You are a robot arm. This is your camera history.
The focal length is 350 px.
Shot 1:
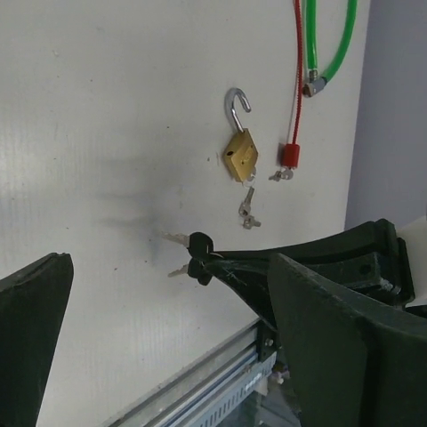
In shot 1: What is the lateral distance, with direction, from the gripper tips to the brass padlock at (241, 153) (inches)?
Right 3.1 inches.
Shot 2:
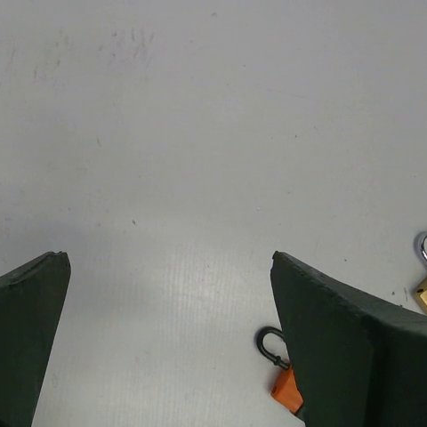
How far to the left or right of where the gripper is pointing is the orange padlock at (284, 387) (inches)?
Right 4.6 inches.
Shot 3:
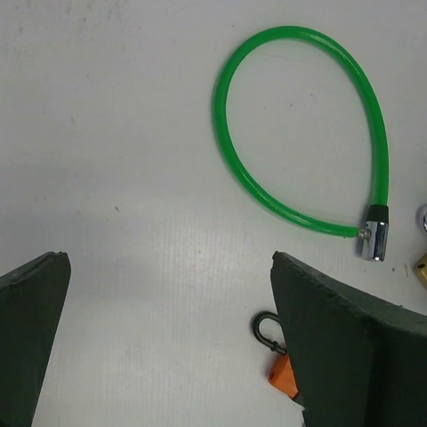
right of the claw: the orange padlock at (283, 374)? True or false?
True.
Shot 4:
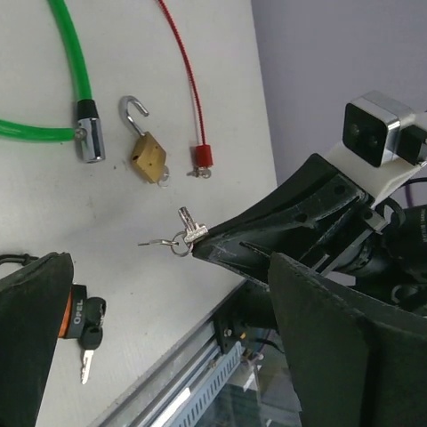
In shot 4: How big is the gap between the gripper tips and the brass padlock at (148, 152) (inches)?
10.3 inches.
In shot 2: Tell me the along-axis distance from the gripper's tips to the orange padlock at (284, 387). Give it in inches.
0.4 inches.
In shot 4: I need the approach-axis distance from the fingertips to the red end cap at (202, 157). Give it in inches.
11.8 inches.
